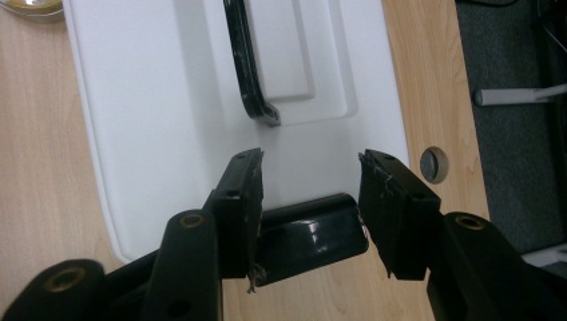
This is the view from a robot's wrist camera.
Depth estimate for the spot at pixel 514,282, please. 5 cm.
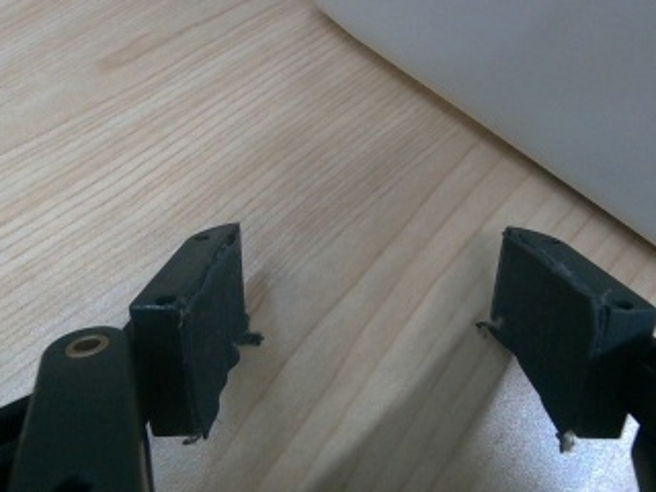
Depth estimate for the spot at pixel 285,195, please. 12 cm.
